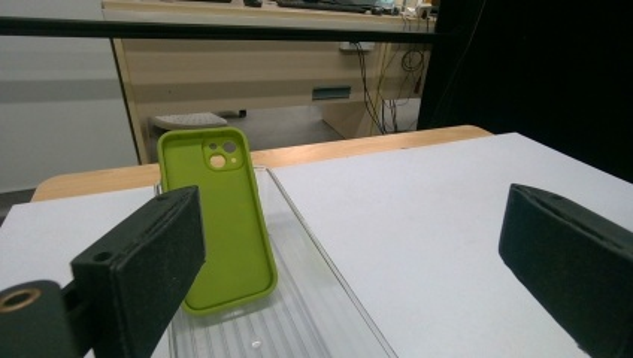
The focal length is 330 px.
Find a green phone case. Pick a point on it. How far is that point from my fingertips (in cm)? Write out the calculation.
Where the fingertips would meet: pixel (344, 199), depth ≈ 11.4 cm
Green phone case: pixel (205, 154), depth ≈ 28.9 cm
Forward = object depth - fingertip depth = 28.9 - 11.4 = 17.5 cm
Right of the fingertips ≈ -11.0 cm
Down from the fingertips ≈ -2.9 cm
Straight-line distance = √(forward² + right² + down²) = √(17.5² + (-11.0)² + (-2.9)²) = 20.9 cm
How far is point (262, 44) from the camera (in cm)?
137.8
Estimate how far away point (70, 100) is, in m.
1.163
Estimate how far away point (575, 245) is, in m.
0.068
